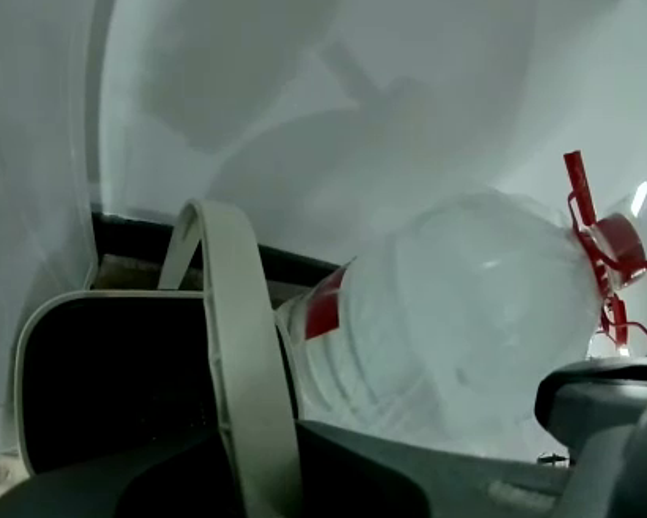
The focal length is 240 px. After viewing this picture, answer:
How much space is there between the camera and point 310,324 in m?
0.27

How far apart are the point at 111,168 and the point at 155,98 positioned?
0.355ft

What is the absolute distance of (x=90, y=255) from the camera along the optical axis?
23.5cm

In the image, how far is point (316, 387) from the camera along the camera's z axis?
24.0 cm

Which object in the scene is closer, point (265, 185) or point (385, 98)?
point (385, 98)

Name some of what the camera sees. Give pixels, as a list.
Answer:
- black container [109, 384]

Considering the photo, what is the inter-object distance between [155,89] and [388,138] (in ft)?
0.85

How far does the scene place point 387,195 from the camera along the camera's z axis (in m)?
0.37

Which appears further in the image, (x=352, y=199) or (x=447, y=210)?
(x=352, y=199)

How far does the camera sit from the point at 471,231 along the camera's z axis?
0.19m

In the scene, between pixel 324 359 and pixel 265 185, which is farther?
pixel 265 185

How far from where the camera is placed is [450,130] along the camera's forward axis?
0.950ft

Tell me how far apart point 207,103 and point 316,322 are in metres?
0.26

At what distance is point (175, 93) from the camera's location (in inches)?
7.22

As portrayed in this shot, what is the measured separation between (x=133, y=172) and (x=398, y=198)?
1.212 ft

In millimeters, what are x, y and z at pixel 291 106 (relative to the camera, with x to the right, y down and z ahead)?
(-26, -159, 232)

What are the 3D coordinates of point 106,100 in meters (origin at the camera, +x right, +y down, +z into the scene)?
(-0.195, -0.170, 0.155)

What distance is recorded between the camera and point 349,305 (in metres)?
0.23
